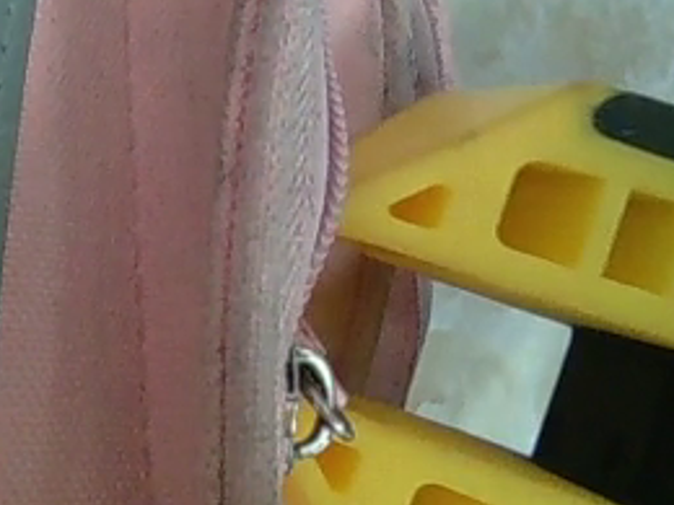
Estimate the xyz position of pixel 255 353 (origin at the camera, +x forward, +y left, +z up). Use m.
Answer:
(0.086, 0.007, -0.008)

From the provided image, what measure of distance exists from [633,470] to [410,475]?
0.215 feet

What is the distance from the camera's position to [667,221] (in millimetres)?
122

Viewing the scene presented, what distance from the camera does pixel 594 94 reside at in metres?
0.120

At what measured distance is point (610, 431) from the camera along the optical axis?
17.5 cm

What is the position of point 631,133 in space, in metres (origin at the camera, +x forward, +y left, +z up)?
(0.120, -0.033, 0.014)

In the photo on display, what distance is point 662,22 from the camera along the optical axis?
21.00 inches

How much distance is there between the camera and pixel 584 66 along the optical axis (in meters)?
0.454

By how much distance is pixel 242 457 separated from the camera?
0.275 feet

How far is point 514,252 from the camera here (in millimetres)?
123

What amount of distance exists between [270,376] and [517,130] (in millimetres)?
48

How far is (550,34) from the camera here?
43.1 centimetres

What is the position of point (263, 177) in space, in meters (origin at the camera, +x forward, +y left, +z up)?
(0.088, 0.007, 0.007)

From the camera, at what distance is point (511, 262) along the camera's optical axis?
12.2 cm

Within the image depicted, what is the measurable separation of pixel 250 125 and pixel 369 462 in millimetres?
47

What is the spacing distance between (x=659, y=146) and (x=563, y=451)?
0.076 metres
